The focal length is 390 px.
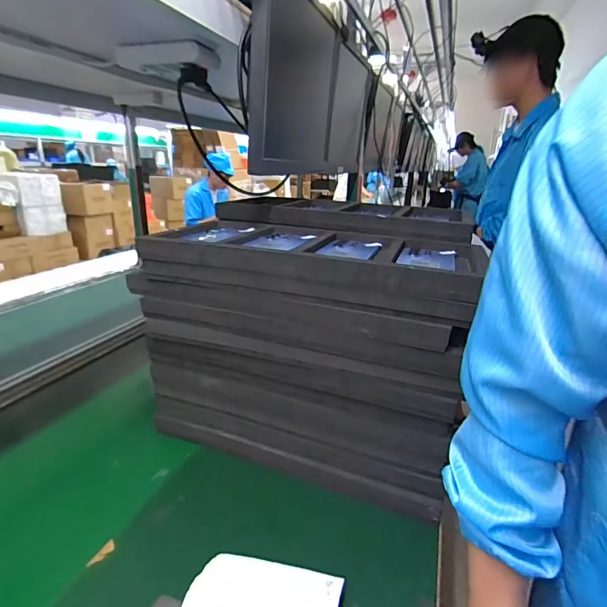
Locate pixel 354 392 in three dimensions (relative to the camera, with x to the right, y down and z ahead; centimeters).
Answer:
(7.0, 12.1, 53.5)

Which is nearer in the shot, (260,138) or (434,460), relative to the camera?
(434,460)

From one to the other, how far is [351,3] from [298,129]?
1.586 ft

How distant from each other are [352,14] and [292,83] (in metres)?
0.428

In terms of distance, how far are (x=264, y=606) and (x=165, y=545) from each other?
6.06 inches

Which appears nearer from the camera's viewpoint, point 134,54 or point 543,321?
point 543,321

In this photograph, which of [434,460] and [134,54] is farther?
[134,54]

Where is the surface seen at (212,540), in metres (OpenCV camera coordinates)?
(-0.113, 0.292, 0.481)

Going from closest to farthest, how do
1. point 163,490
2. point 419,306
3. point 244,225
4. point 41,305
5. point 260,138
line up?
point 419,306, point 163,490, point 260,138, point 244,225, point 41,305

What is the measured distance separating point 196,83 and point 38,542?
3.478 ft

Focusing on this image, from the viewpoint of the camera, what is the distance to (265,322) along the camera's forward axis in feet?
1.805

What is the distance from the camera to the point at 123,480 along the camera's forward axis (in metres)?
1.012

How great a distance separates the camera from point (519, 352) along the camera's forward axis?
1.071 ft

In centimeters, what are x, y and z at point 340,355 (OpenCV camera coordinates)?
(4.9, 6.8, 51.7)

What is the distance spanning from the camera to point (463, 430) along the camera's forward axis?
1.326 feet

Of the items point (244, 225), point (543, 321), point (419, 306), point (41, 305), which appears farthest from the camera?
point (41, 305)

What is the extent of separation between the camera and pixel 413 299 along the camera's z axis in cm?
46.9

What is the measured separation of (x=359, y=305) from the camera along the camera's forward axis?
48.7 centimetres

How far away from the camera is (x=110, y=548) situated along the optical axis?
18.90 inches

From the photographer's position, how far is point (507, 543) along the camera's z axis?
1.157 feet

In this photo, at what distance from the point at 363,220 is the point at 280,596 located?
55.0 centimetres

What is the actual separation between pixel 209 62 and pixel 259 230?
0.431m

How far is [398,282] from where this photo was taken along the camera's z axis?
1.534 feet
